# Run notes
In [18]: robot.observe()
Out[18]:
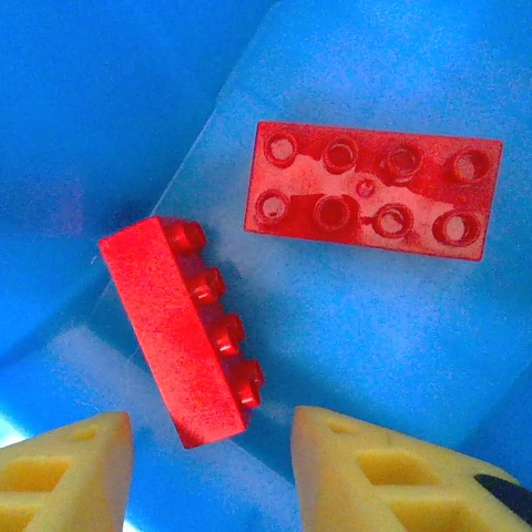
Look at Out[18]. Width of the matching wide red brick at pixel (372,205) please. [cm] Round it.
Approx. 3 cm.
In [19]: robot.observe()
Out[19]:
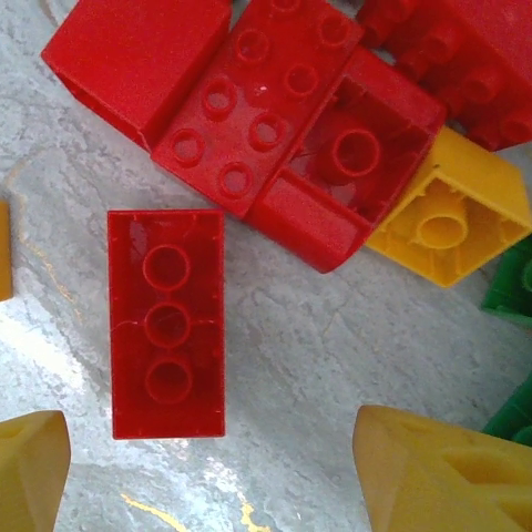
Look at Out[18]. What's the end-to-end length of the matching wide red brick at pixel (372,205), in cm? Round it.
Approx. 6 cm.
